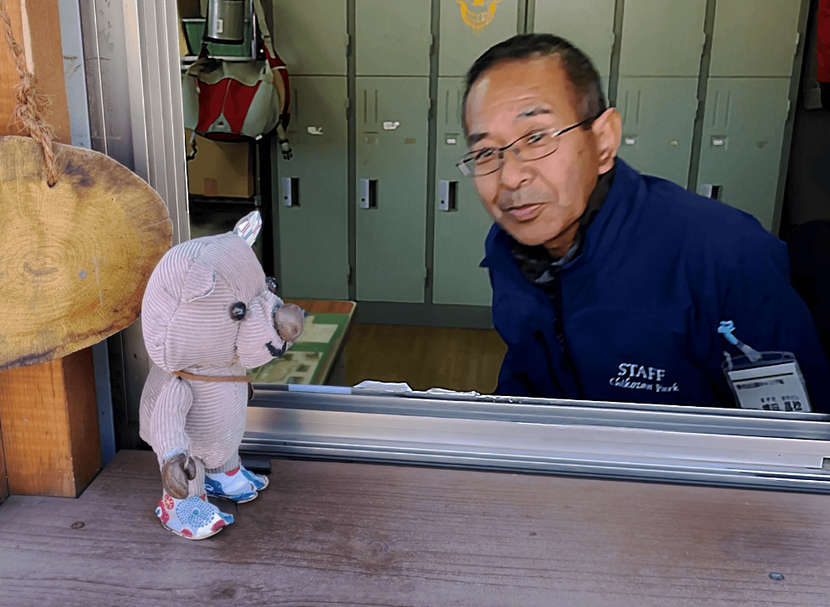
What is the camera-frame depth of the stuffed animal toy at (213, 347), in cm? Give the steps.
Edge pixels: (224, 233), (218, 533)
Physical size across the line of sight ≈ 34.1 cm
Size in the image = √((224 - 218)² + (533 - 233)²) = 300 px
Focal length ≈ 630 px
Distance = focal length · physical size / size in the image = 630 · 34.1 / 300 = 71.6 cm
